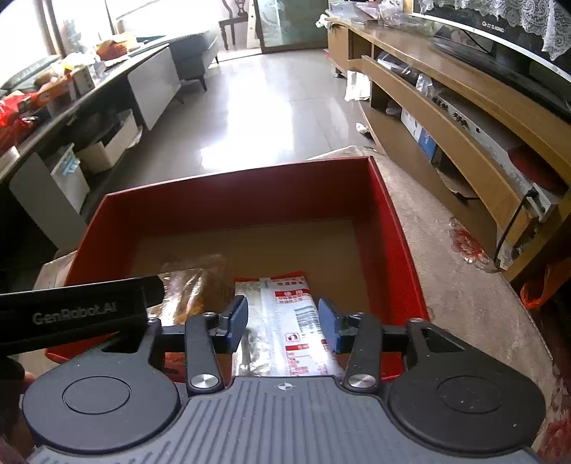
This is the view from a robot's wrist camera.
camera to the surface at (503, 341) distance pls
6.3 inches
camera to the surface at (394, 262) distance pls
6.8 inches
camera to the surface at (228, 70) distance pls
67.1 inches
camera to the surface at (211, 75) distance pls
65.5 inches
camera to the surface at (141, 191) distance pls
9.2 inches
camera to the surface at (356, 227) distance pls
9.7 inches
What's the range from the camera to the surface at (210, 216)?
10.2 inches
